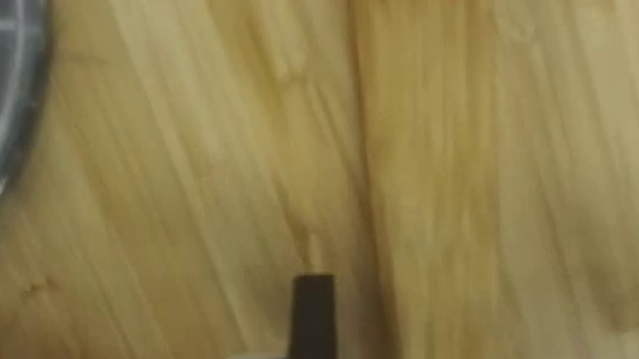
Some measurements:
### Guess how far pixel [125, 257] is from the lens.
Around 6.7 in

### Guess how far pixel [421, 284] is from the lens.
Around 6.2 in

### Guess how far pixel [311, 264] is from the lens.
Around 6.7 in

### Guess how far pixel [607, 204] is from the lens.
Around 6.6 in

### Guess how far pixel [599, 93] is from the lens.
Around 6.4 in

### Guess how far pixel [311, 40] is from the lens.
Around 6.3 in

